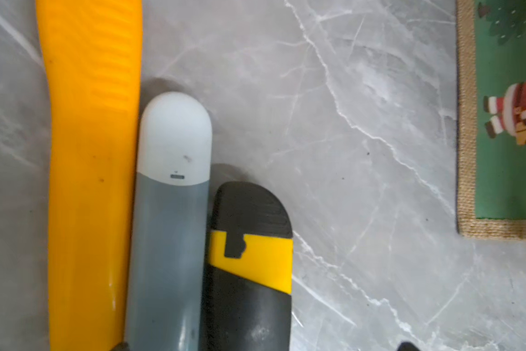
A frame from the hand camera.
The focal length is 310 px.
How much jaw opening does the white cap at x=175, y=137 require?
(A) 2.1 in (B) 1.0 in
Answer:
B
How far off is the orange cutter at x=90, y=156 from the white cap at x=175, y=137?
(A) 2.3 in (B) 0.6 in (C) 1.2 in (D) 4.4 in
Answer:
C
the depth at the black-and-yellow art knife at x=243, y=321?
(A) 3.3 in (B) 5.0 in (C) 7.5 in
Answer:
B
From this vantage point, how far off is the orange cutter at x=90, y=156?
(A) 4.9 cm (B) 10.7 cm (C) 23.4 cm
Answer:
B
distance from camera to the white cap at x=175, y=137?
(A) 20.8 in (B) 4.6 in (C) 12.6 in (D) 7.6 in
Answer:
B
